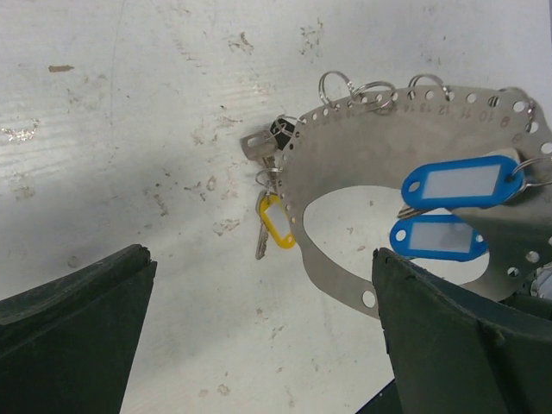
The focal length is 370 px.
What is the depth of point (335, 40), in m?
0.32
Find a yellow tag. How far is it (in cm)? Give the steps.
Pixel: (271, 211)
Opposite edges: (264, 194), (286, 249)
Span in pixels = √((286 − 264)² + (249 − 194)²) = 59 px
True span ≈ 4.9 cm
Depth = focal length × true span ÷ span in pixels = 370 × 4.9 ÷ 59 = 30.7 cm
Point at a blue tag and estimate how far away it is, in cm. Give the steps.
Pixel: (431, 236)
Opposite edges: (390, 232), (483, 240)
Span in pixels = √((483 − 390)² + (240 − 232)²) = 93 px
True span ≈ 4.0 cm
Depth = focal length × true span ÷ span in pixels = 370 × 4.0 ÷ 93 = 15.9 cm
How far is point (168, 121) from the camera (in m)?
0.24
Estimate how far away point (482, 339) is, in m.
0.07
